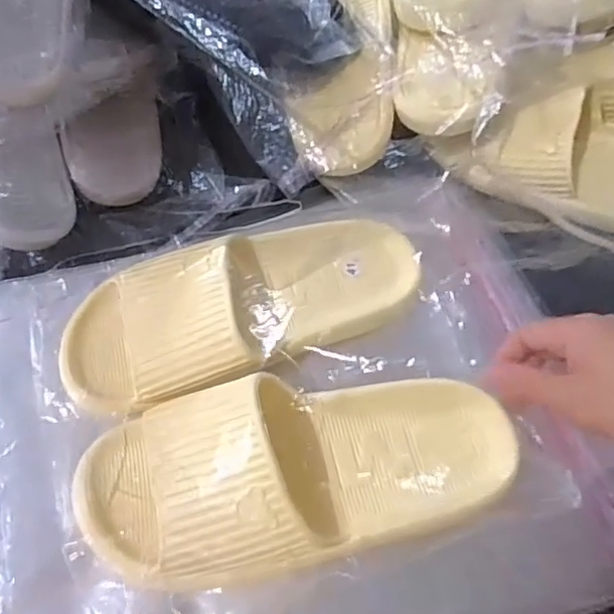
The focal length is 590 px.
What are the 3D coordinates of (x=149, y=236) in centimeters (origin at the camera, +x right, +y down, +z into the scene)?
(-12.7, -5.7, 45.5)

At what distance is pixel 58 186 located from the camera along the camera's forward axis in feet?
1.51

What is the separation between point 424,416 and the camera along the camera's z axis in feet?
1.30

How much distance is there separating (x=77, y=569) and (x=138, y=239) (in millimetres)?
238

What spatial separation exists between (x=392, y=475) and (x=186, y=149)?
13.02 inches

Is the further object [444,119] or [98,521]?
[444,119]

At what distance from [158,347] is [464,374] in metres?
0.22

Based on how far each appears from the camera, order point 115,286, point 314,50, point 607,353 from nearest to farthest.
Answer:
point 607,353 < point 115,286 < point 314,50

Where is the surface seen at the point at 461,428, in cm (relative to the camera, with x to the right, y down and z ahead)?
(9.1, 7.3, 39.1)

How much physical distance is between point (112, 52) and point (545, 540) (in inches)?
17.98

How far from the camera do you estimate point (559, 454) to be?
0.40 meters

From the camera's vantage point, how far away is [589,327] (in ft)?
1.24

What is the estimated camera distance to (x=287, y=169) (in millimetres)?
470

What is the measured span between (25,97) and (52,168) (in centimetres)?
11.1

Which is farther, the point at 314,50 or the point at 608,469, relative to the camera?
the point at 314,50

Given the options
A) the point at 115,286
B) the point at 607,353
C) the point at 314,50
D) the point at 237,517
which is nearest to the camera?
the point at 237,517

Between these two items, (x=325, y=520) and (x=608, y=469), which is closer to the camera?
(x=325, y=520)

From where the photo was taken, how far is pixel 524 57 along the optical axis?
20.28 inches

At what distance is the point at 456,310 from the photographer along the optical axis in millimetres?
454

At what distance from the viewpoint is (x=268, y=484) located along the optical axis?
0.33 metres

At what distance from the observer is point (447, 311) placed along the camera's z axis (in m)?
0.46

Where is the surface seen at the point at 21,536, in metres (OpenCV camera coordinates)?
(-0.177, 0.142, 0.352)

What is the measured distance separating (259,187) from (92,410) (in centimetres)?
22.0
